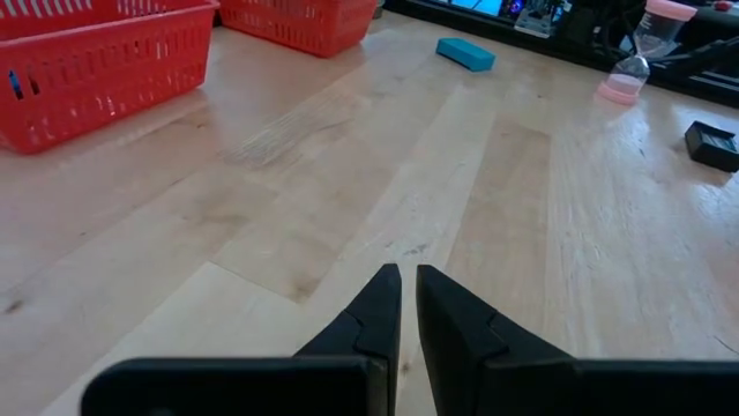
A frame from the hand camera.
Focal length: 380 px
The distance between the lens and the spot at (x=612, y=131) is 35 centimetres.
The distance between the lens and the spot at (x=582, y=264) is 20 centimetres.
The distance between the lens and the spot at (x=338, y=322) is 7 centimetres.
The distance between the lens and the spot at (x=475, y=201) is 22 centimetres.
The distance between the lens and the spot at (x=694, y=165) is 32 centimetres.
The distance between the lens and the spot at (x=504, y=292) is 17 centimetres.
